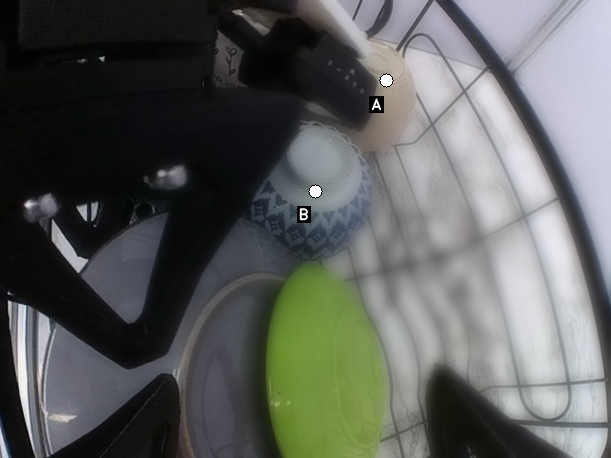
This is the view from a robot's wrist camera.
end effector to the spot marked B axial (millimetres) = 143
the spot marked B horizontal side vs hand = right
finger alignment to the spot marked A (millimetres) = right by 76, then up by 88
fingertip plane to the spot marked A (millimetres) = 220
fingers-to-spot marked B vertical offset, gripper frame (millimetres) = up by 14
